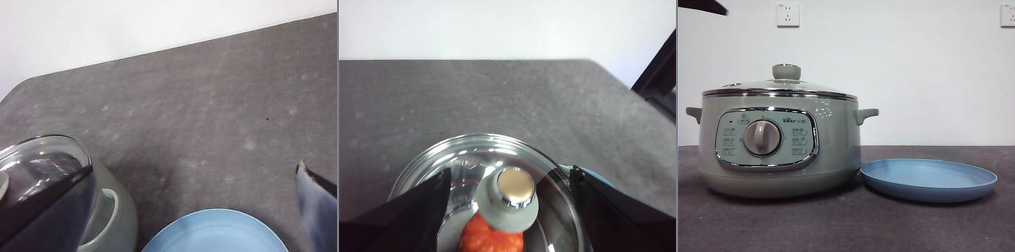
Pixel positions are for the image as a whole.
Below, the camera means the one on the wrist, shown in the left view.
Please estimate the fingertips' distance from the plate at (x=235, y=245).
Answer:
approx. 30.5 cm
